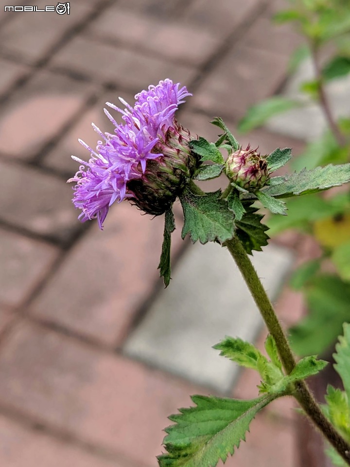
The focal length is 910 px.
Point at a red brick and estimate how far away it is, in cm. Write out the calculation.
Pixel: (106, 276)
Endpoints: (65, 326), (160, 216)
Apparent size = √((160 - 65)² + (326 - 216)²) = 145 px
Physical size ≈ 14.9 cm
Distance = focal length × physical size / apparent size = 910 × 14.9 / 145 = 93.5 cm
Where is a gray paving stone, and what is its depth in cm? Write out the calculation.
Pixel: (204, 314)
Endpoints: (156, 366), (270, 246)
Apparent size = √((270 - 156)² + (366 - 246)²) = 166 px
Physical size ≈ 16.2 cm
Distance = focal length × physical size / apparent size = 910 × 16.2 / 166 = 88.8 cm
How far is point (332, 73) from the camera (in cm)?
72.2
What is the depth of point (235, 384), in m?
0.822
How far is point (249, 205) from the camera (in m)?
0.440
